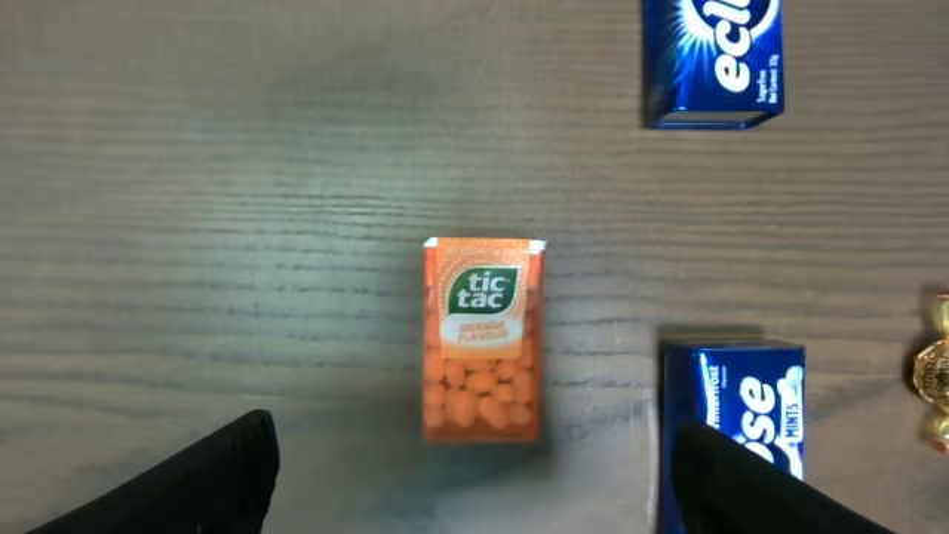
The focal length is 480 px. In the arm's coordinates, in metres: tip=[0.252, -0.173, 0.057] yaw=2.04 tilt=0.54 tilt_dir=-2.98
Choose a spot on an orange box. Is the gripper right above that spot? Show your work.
Orange box: at (482, 365)
Spot straight below the gripper: (443, 387)
Offset right in the picture ≈ 0.013 m
Offset up in the picture ≈ 0.007 m
Picture right, in the arm's axes = (cos(yaw), sin(yaw)) = (cos(2.04), sin(2.04)) = (-0.452, 0.892)
Picture up, in the arm's axes = (-sin(yaw), cos(yaw)) = (-0.892, -0.452)
Move = offset right × picture right + offset up × picture up = 0.013 × (-0.452, 0.892) + 0.007 × (-0.892, -0.452) = (-0.012, 0.008) m
Goal = tip + move = (0.252, -0.173) + (-0.012, 0.008) = (0.240, -0.165) m
Distance to move = √((-0.012)² + 0.008²) = 0.014 m
Lined up (within 0.02 m)? 0.014 < 0.02, so yes
